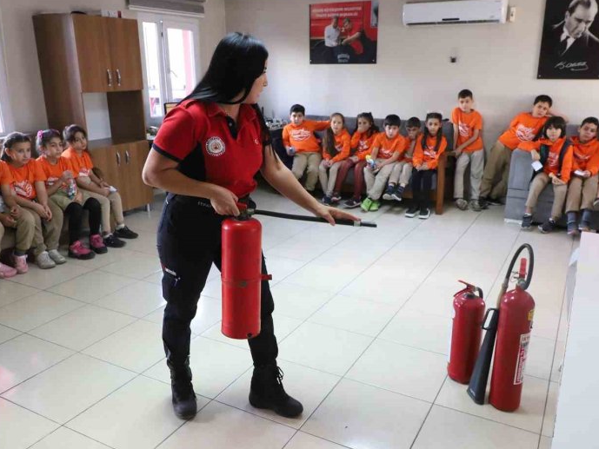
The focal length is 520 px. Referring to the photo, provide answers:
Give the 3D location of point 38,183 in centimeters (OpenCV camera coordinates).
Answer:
(-203, -32, 407)

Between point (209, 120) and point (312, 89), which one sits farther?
point (312, 89)

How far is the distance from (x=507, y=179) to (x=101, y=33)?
4.45m

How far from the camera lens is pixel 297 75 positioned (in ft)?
22.7

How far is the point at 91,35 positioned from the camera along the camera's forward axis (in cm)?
476

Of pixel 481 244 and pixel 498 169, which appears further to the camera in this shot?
pixel 498 169

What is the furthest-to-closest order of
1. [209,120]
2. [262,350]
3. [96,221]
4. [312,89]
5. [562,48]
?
[312,89], [562,48], [96,221], [262,350], [209,120]

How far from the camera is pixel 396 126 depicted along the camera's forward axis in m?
5.69

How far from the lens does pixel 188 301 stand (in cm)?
204

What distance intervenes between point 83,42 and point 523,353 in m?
4.40

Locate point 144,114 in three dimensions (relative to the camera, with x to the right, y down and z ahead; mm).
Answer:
(-1659, -1182, 5626)

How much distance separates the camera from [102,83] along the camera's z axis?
494 centimetres

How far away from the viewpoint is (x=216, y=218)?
1.94 m

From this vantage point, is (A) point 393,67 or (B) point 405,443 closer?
(B) point 405,443

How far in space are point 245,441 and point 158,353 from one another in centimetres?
87

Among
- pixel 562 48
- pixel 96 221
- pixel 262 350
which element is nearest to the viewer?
pixel 262 350

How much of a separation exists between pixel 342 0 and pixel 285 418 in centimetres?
553

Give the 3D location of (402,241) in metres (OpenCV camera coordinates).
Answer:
(0.91, 0.15, 4.60)

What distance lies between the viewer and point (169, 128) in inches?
68.9

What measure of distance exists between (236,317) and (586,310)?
112 cm

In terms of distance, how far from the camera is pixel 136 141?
5.23m

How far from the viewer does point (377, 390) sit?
7.79 ft

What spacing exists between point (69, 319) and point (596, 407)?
286 cm
